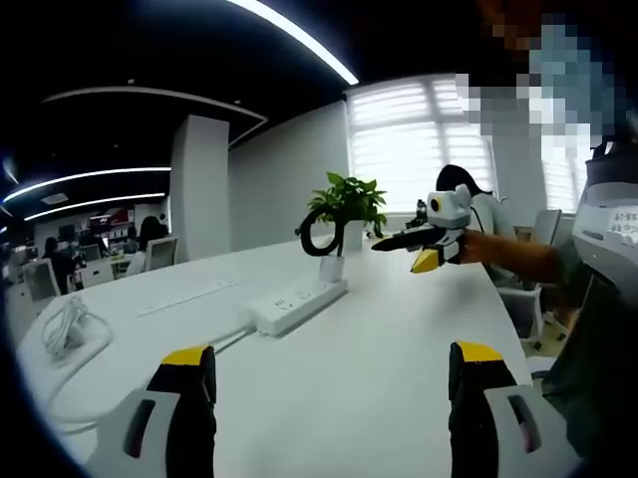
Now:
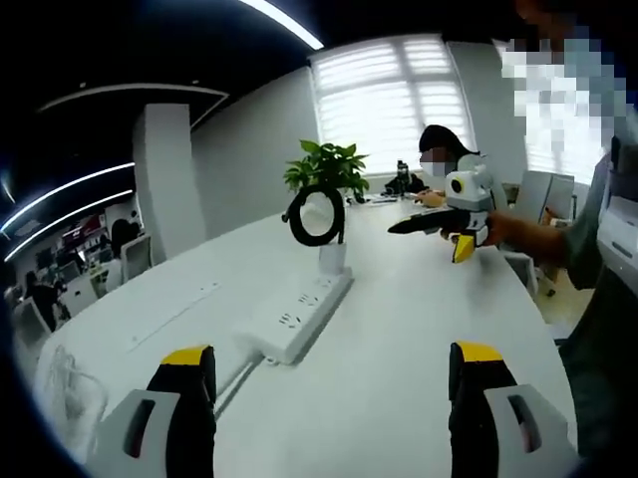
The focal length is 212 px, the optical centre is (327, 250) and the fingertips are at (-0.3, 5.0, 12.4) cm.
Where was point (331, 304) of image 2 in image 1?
[322, 303]
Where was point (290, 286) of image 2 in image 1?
[291, 284]
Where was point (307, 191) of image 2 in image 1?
[318, 212]
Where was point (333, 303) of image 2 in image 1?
[324, 303]
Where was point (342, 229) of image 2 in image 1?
[341, 243]
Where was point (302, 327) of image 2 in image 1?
[292, 310]
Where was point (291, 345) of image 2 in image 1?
[280, 321]
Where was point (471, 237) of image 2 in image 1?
[435, 251]
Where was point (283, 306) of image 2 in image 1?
[280, 295]
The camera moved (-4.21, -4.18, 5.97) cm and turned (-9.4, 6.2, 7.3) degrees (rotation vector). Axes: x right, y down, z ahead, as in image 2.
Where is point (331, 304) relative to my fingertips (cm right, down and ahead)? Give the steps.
In image 1: (322, 303)
Lens distortion: small
Corrected for the turn = (322, 303) rotated by (9.4, -6.2, -7.3) degrees = (304, 269)
Shift in y = 269 - 304 = -35 px
Pixels from centre = 269 - 250 = 19 px
Depth = (focal length * move down - pixels from centre * move ahead) / shift = (212 * (-4.18) - 19 * 5.97) / (-35) = (-886.16 - 113.43) / (-35) = -999.59 / (-35) = 28.6 cm
Right of the camera ≈ 0.6 cm
Down from the camera ≈ 7.5 cm
Offset = (right, down, depth) - fingertips = (0.6, 7.5, 28.6) - (-0.3, 5.0, 12.4) = (0.9, 2.5, 16.2) cm
Between the fingers? no
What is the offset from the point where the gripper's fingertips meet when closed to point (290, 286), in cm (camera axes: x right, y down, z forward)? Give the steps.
In image 1: (291, 284)
Lens distortion: small
Corrected for the turn = (291, 284) rotated by (9.4, -6.2, -7.3) degrees = (270, 255)
Shift in y = 255 - 286 = -31 px
Pixels from centre = 255 - 250 = 5 px
Depth = (focal length * move down - pixels from centre * move ahead) / shift = (212 * (-4.18) - 5 * 5.97) / (-31) = (-886.16 - 29.85) / (-31) = -916.01 / (-31) = 29.5 cm
Right of the camera ≈ -5.3 cm
Down from the camera ≈ 5.1 cm
Offset = (right, down, depth) - fingertips = (-5.3, 5.1, 29.5) - (-0.3, 5.0, 12.4) = (-5.0, 0.1, 17.1) cm
Between the fingers? no
